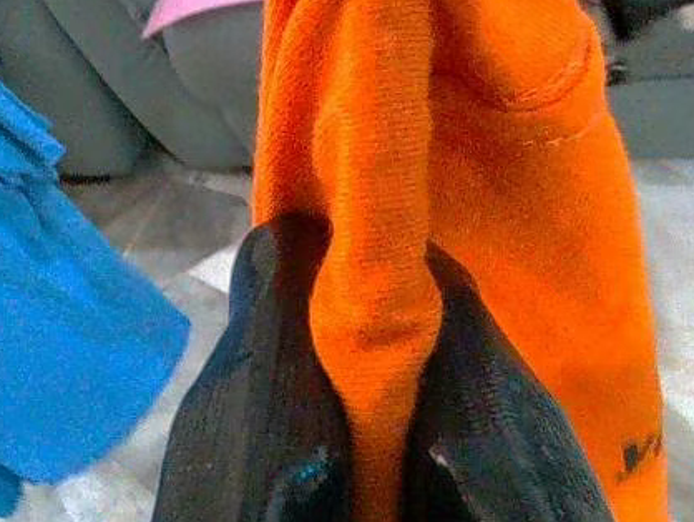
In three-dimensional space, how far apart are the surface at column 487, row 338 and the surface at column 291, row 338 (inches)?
0.8
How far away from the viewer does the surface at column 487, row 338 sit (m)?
0.068
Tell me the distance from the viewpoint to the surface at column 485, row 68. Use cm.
7.9
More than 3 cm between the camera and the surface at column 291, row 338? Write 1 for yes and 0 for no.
1
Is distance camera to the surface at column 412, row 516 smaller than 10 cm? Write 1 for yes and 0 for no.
1
